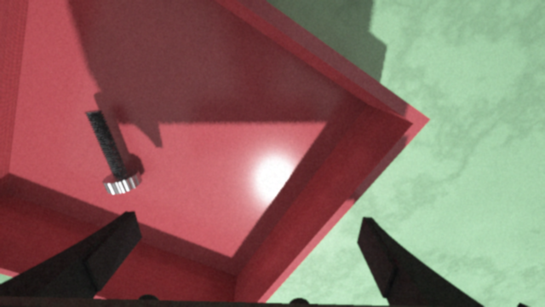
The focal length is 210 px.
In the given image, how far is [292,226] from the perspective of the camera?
0.451 ft

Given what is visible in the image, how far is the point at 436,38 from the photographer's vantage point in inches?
4.54

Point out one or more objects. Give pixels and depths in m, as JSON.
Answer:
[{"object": "tray", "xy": [192, 137], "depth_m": 0.131}, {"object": "bolt", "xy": [112, 156], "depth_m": 0.122}]

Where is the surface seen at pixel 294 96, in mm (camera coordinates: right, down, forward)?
(13, -33, 123)

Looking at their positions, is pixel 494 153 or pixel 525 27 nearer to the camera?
pixel 525 27

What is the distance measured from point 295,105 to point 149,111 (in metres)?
0.09

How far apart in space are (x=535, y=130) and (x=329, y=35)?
15.4cm

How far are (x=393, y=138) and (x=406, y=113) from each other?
12mm

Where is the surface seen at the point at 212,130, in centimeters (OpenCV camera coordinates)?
(-3.7, -1.5, 13.0)

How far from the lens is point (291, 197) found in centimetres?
15.2

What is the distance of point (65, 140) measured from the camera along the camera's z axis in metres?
0.13

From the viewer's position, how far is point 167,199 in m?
0.15

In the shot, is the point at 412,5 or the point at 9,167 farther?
the point at 9,167

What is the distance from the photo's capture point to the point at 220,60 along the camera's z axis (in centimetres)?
11.4

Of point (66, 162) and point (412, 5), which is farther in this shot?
point (66, 162)

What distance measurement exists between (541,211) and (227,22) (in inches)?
10.66

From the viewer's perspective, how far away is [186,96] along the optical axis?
121 mm

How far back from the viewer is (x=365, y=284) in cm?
19.8
